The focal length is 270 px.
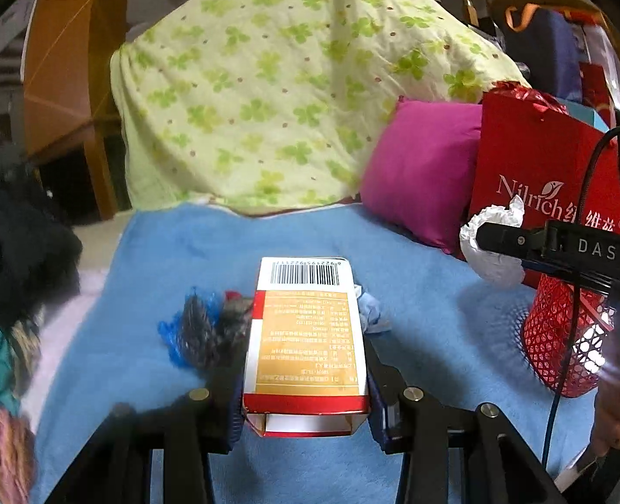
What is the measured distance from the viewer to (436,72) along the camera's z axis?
56.9cm

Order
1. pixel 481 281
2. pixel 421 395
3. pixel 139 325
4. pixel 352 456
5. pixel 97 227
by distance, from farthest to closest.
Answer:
1. pixel 97 227
2. pixel 481 281
3. pixel 139 325
4. pixel 352 456
5. pixel 421 395

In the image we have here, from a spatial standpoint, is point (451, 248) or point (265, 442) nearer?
point (265, 442)

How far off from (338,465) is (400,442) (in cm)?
17.8

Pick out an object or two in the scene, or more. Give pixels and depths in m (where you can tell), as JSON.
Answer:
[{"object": "blue blanket", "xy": [425, 307], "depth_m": 0.358}, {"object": "green clover-print quilt", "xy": [280, 90], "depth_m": 0.869}, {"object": "red paper bag", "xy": [538, 168]}, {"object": "magenta pillow", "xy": [425, 177], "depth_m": 0.503}, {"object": "pale blue wad", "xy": [369, 309], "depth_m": 0.323}]

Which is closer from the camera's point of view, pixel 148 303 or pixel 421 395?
pixel 421 395

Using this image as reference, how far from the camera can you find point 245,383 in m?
0.083

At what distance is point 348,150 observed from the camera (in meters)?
0.933

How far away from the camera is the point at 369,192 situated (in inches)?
27.47

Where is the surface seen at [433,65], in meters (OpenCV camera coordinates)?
(0.351, -0.540, 0.562)

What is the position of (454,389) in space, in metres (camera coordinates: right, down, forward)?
(0.159, 0.145, 0.231)

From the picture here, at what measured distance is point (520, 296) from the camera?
35.6 cm

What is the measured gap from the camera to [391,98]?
28.41 inches

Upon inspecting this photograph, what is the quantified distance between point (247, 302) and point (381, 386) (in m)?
0.242

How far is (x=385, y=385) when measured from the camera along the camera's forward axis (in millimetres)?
78

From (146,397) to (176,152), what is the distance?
77.1cm

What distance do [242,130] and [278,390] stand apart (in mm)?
963

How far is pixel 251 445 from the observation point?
0.653ft
